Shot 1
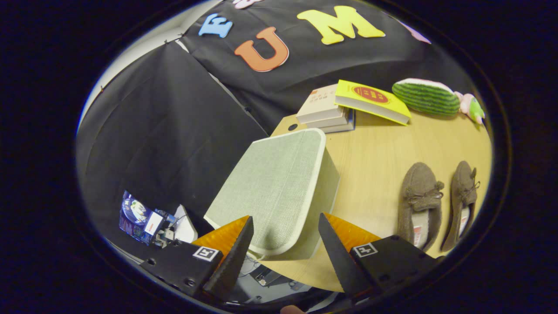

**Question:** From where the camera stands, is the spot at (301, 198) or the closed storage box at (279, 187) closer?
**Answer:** spot at (301, 198)

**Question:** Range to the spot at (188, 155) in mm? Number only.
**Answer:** 798

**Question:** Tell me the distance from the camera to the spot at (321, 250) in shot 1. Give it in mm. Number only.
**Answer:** 247

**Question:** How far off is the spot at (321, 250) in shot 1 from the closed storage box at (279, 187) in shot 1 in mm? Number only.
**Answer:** 200

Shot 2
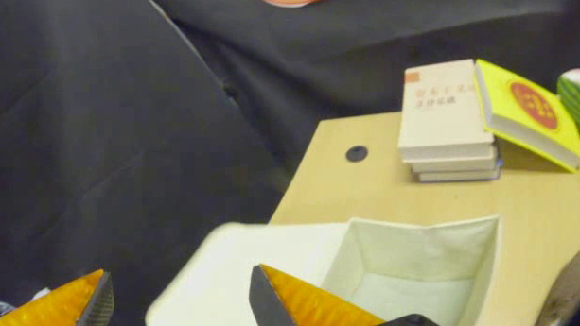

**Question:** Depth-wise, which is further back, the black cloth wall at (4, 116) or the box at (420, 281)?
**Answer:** black cloth wall

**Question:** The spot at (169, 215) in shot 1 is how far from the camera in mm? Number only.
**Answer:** 625

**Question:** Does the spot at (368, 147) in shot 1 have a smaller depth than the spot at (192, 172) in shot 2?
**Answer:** yes

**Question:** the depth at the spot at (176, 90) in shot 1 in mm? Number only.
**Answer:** 639

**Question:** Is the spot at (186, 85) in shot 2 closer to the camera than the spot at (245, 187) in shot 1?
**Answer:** no

